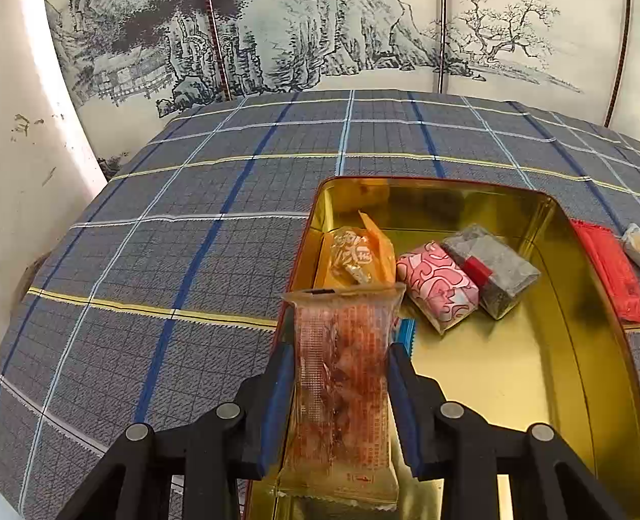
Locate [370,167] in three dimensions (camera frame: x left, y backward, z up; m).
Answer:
(-0.052, -0.314, 0.097)

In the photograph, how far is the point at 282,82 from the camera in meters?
0.634

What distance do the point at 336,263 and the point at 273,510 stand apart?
5.59 inches

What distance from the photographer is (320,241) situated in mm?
199

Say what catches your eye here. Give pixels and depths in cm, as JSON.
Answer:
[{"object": "pink packet", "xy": [436, 285], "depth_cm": 16.9}, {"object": "grey packet", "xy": [492, 270], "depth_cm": 16.9}, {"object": "open gold tin", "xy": [591, 333], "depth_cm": 13.3}, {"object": "orange packet", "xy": [353, 257], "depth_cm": 18.0}]

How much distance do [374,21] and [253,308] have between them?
644 millimetres

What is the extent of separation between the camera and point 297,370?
4.28 inches

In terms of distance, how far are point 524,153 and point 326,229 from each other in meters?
0.308

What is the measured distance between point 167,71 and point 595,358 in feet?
2.891

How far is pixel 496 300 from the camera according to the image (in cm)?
16.5

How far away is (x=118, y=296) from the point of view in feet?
0.737

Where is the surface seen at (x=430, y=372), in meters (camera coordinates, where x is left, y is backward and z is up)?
(-0.061, -0.159, -0.063)

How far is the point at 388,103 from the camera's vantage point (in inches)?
18.14

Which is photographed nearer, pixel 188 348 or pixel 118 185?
pixel 188 348

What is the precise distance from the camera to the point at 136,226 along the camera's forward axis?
29.3 cm

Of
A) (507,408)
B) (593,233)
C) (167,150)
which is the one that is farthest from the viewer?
(167,150)

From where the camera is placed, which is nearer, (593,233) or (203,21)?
(593,233)

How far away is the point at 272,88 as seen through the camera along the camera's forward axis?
25.41 inches
